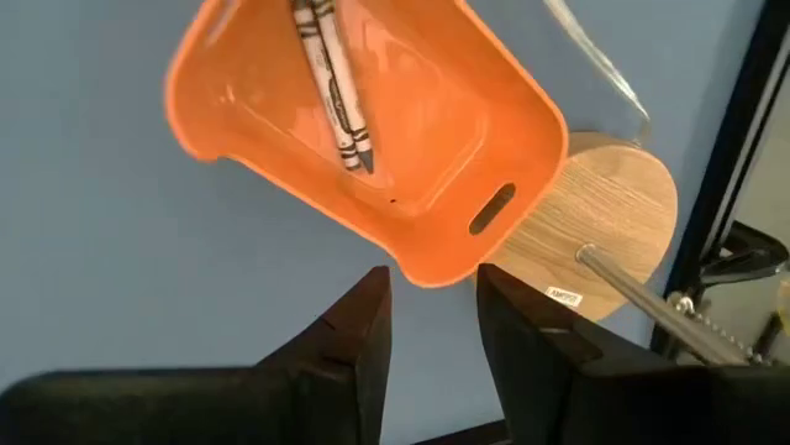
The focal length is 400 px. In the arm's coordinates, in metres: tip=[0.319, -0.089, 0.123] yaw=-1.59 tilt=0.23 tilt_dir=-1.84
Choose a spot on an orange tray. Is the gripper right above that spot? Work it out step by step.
Orange tray: at (369, 136)
Spot straight below the gripper: (364, 167)
Gap right in the picture ≈ 0.003 m
Gap up in the picture ≈ 0.016 m
Picture right, in the arm's axes = (cos(yaw), sin(yaw)) = (cos(-1.59), sin(-1.59)) = (-0.019, -1.000)
Picture up, in the arm's axes = (-sin(yaw), cos(yaw)) = (1.000, -0.019)
Move = gap right · picture right + gap up · picture up = 0.003 · (-0.019, -1.000) + 0.016 · (1.000, -0.019) = (0.016, -0.003) m
New position = tip + move = (0.319, -0.089) + (0.016, -0.003) = (0.335, -0.092) m
Distance to move = √(0.016² + (-0.003)²) = 0.016 m
Lined up (within 0.02 m)? 0.016 < 0.02, so yes
